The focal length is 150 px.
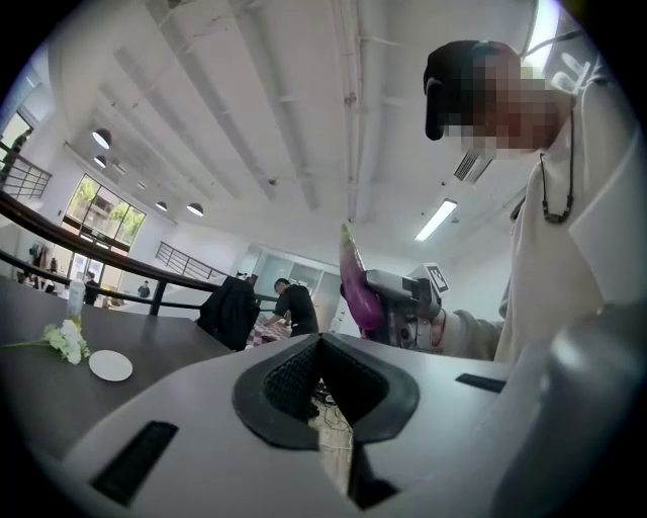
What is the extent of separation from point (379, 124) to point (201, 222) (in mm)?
6249

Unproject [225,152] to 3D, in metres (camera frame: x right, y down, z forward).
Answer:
(-2.261, -2.542, 2.866)

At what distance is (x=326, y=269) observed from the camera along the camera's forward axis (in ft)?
16.889

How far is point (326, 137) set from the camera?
2.143 metres

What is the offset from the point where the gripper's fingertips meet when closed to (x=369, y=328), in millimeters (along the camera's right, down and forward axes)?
(62, 48, 96)

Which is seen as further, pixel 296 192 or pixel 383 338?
pixel 296 192

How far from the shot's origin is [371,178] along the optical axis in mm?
2497

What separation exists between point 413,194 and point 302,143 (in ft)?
7.301

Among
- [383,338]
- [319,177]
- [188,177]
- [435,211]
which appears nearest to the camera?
[383,338]

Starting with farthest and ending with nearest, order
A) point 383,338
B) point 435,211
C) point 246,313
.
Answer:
1. point 435,211
2. point 246,313
3. point 383,338

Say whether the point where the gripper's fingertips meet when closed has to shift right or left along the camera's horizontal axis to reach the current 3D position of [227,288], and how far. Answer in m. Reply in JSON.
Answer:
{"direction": "left", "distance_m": 0.764}

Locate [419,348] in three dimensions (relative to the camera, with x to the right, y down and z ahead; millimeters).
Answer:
(159, 146, 204)

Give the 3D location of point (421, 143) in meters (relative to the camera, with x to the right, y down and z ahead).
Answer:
(1.366, -1.583, 1.575)

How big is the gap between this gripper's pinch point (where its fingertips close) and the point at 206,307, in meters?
1.254

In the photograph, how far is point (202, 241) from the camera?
469.7cm

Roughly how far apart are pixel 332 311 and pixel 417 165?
4.481 metres

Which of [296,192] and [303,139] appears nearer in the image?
[303,139]

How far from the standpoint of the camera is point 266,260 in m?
5.739

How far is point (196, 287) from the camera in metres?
1.038

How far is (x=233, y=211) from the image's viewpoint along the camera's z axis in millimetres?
4779

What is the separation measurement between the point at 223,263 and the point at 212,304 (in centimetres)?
409.3

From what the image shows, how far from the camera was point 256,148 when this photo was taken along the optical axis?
2770 mm

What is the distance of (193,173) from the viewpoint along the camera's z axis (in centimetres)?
354.2

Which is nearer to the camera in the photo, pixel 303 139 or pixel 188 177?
pixel 303 139

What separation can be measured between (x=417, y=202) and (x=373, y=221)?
1.205 m

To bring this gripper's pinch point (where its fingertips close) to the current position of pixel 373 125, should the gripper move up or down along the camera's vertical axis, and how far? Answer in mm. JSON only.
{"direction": "up", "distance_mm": 1764}

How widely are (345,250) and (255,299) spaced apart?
1.417m
